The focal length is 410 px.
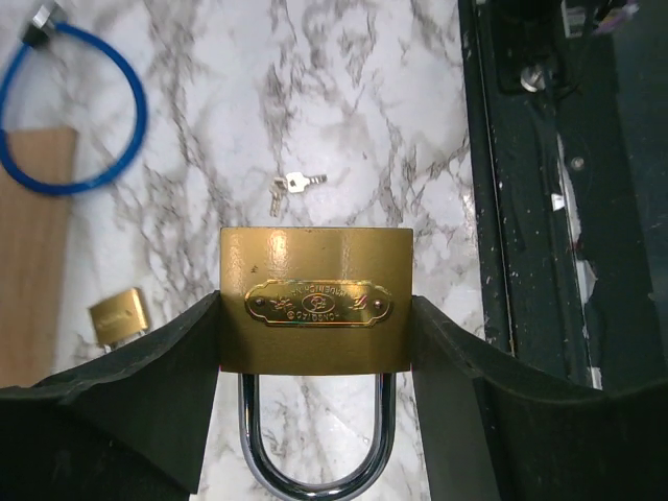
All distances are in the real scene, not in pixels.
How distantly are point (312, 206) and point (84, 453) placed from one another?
0.371 m

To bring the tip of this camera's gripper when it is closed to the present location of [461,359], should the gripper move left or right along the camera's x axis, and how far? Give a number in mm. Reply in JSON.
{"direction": "right", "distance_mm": 34}

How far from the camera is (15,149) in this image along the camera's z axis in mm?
467

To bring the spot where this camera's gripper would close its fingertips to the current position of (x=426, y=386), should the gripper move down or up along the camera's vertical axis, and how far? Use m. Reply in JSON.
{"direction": "down", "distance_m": 0.018}

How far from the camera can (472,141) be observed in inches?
16.33

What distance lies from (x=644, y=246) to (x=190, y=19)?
0.546 m

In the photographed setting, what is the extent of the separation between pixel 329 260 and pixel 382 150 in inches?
12.33

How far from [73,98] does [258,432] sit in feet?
1.681

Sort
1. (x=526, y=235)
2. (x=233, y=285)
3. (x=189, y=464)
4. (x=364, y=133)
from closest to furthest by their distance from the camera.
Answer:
(x=189, y=464) < (x=233, y=285) < (x=526, y=235) < (x=364, y=133)

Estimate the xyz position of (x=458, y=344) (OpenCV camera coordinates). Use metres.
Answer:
(0.029, 0.021, 0.097)

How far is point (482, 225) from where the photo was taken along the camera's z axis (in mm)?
400

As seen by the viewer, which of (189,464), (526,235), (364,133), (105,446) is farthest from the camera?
(364,133)

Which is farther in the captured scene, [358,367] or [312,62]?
[312,62]

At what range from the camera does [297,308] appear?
0.438 feet

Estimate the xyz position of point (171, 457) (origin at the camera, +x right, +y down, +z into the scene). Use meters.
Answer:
(-0.038, 0.046, 0.093)

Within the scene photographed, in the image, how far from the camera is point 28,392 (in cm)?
6.3

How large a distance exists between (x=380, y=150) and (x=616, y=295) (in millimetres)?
261

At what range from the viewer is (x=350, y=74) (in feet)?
1.455

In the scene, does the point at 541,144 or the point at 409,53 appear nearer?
the point at 541,144

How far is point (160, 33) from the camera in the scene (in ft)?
1.592

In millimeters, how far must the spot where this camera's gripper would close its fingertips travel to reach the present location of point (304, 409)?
274

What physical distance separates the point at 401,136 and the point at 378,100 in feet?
0.157

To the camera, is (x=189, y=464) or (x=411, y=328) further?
(x=411, y=328)

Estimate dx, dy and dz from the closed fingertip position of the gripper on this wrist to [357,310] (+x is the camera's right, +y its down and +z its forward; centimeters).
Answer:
(1.3, -0.1, -1.5)

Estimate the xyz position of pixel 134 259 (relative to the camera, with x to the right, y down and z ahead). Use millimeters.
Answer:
(-219, 4, 439)

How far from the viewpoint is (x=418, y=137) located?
42.2 cm

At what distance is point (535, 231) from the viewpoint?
15.40 inches
